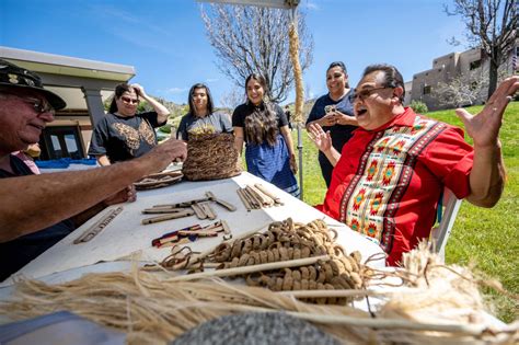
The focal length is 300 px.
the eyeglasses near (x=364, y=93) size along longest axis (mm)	168
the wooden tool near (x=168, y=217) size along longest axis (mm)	179
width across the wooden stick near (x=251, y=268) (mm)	13
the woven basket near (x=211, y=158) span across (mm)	275
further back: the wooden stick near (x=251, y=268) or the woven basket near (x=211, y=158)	woven basket
